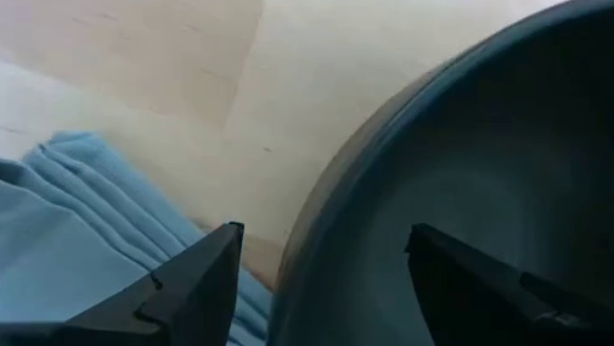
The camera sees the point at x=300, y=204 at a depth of 14.1 centimetres.
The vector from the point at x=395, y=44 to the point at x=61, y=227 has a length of 12.6 centimetres.
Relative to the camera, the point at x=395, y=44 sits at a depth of 14.0 centimetres.
